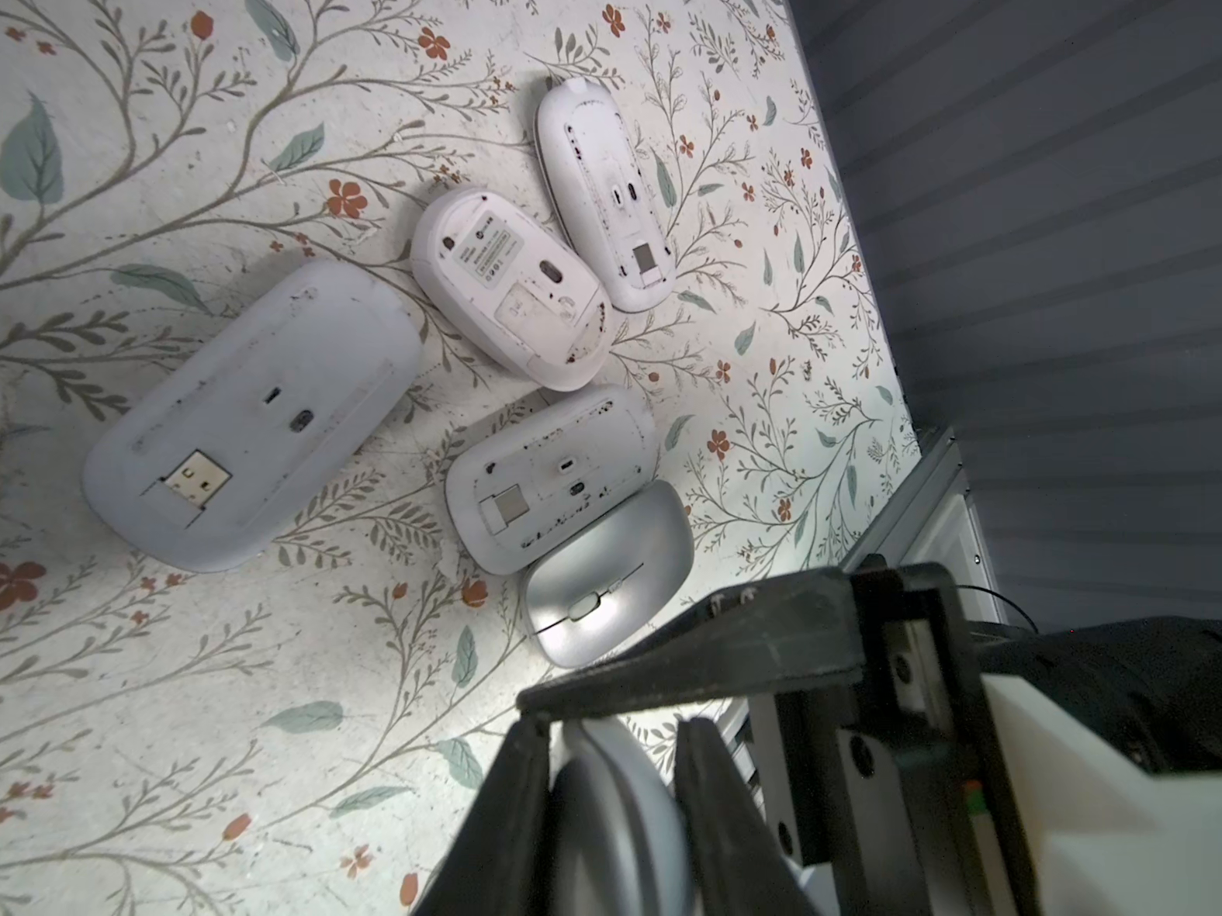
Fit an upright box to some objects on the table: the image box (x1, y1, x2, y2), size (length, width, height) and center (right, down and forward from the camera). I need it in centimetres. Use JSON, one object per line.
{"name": "white computer mouse", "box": [411, 186, 614, 392], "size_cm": [9.1, 5.6, 3.3], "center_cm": [-4.6, -6.8, 23.6]}

